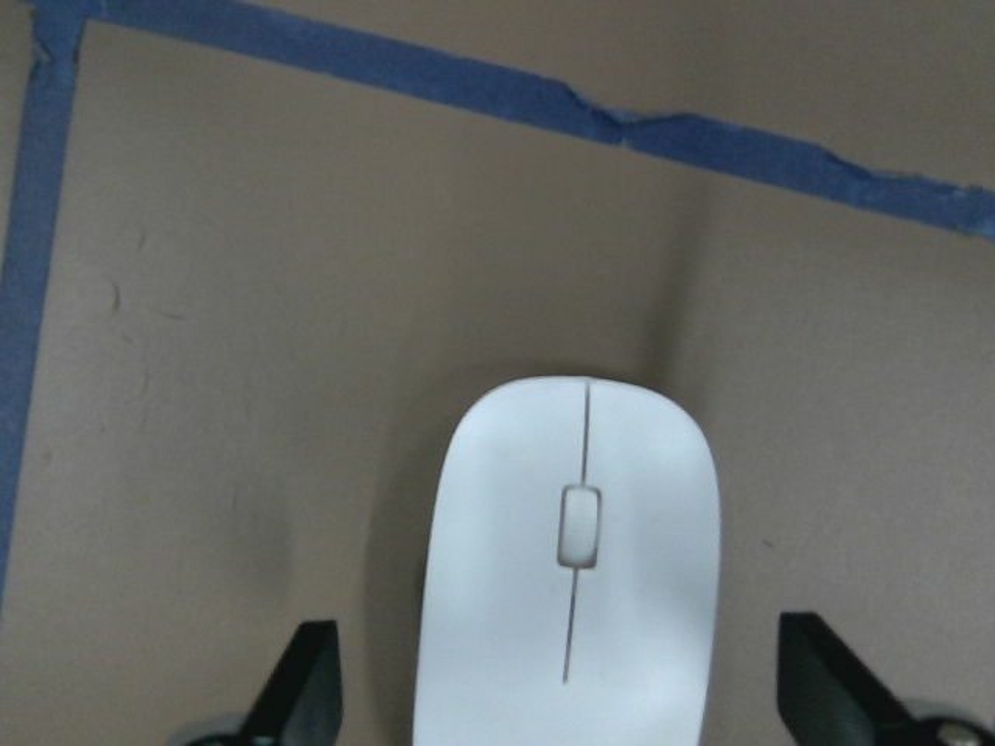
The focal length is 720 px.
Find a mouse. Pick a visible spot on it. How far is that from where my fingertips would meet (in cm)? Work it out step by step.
Where the fingertips would meet: at (553, 633), depth: about 16.0 cm
Mouse: at (571, 571), depth: about 14.7 cm
Ahead = object depth - fingertip depth = 14.7 - 16.0 = -1.3 cm
Right of the fingertips: about 0.3 cm
Down from the fingertips: about -1.7 cm
Total distance = sqrt(ahead^2 + right^2 + down^2) = sqrt((-1.3)^2 + 0.3^2 + (-1.7)^2) = 2.2 cm
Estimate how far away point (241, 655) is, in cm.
16.8
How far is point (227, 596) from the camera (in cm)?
16.6
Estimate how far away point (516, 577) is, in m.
0.15
